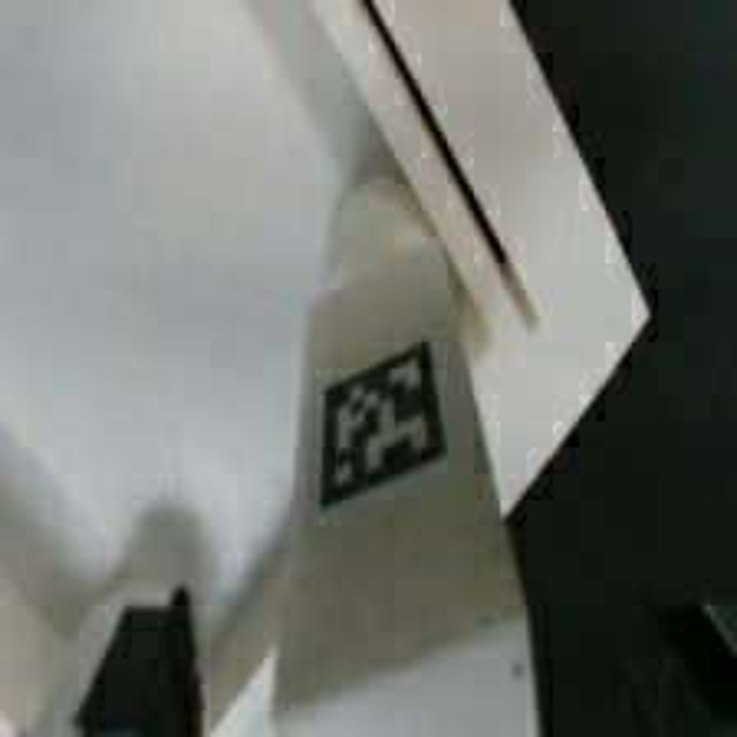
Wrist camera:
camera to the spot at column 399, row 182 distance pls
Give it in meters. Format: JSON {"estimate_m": 0.138}
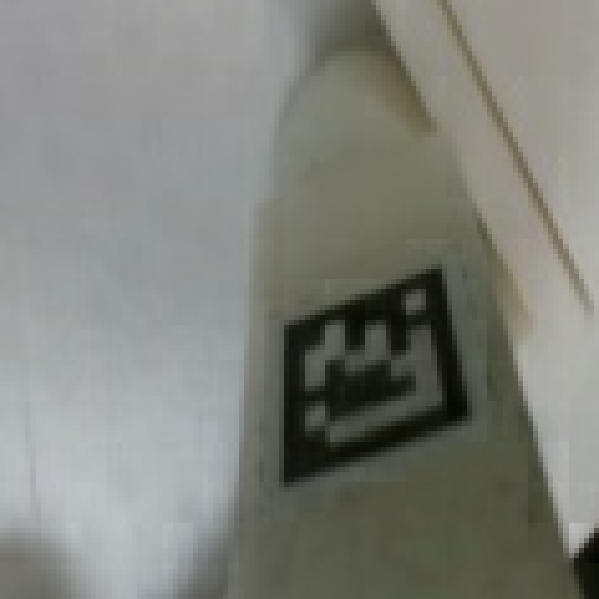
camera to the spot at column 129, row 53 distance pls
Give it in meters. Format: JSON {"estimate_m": 0.146}
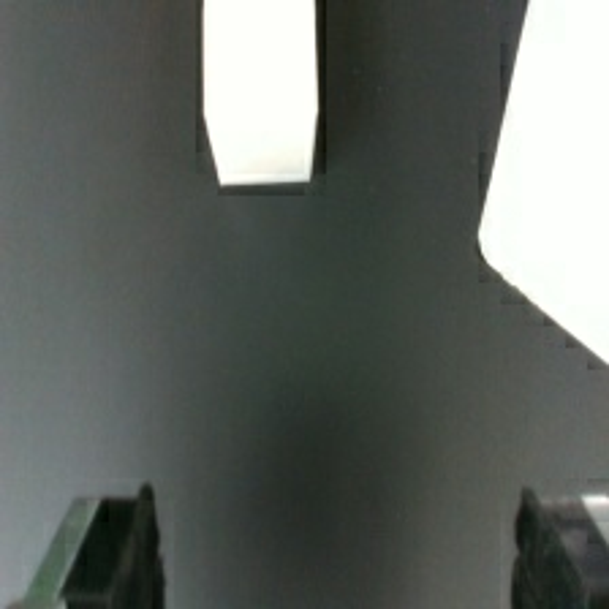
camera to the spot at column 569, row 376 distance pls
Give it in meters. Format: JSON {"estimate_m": 0.142}
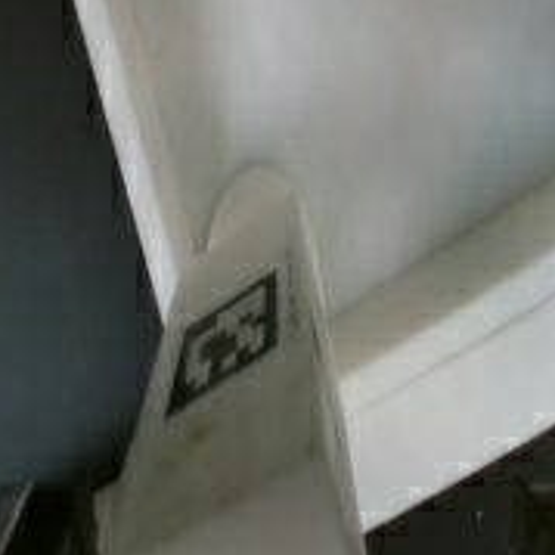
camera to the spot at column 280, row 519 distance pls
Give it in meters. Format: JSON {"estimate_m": 0.061}
